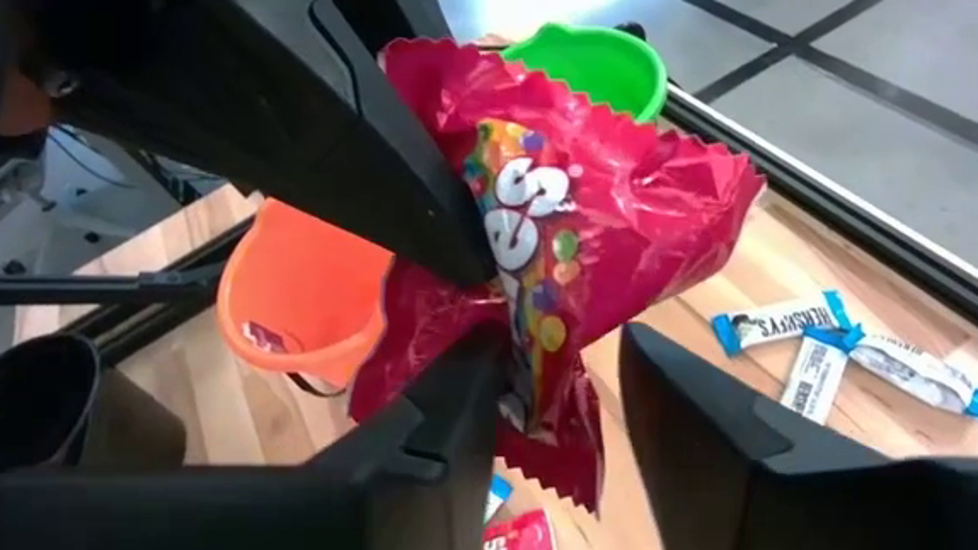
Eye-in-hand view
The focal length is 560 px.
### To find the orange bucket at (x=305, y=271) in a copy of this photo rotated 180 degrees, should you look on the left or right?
Right.

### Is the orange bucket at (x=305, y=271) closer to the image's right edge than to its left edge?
No.

